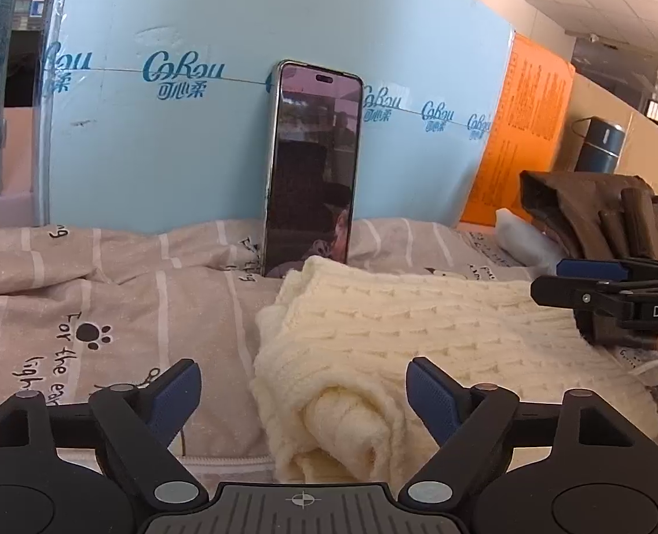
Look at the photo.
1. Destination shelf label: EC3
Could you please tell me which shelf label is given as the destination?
The destination shelf label is EC3.
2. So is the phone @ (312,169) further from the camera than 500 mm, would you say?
no
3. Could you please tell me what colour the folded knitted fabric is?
The folded knitted fabric is cream.
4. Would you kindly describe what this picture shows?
A black gripper is in front of a bed-like surface with a patterned cover, where a folded knitted cloth lies near an upright smartphone leaning on a large light blue package, with a brown bag and other items to the right.
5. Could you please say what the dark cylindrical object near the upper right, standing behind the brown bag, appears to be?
A bottle or flask
